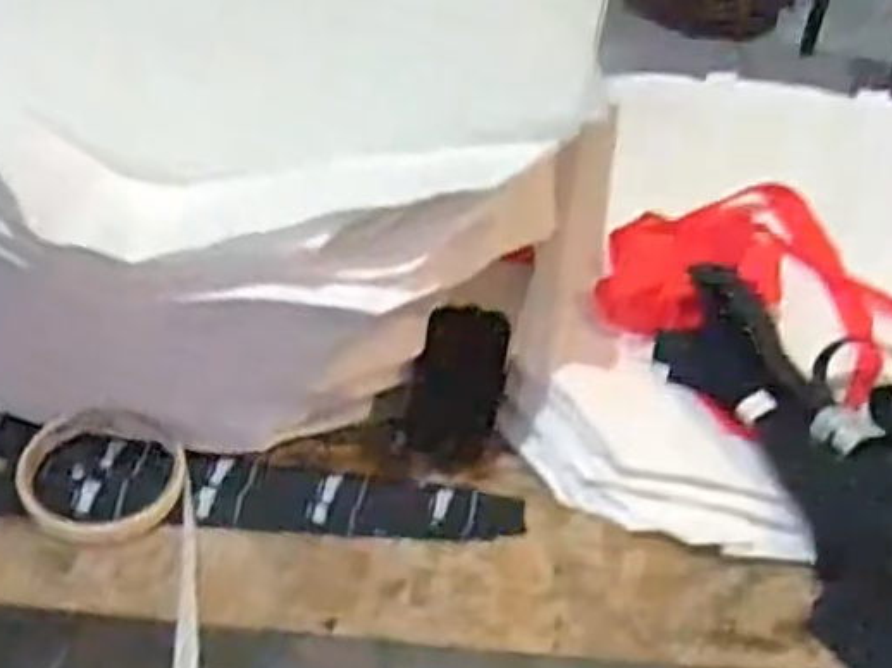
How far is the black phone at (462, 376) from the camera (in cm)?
64.6
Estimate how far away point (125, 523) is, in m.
0.571
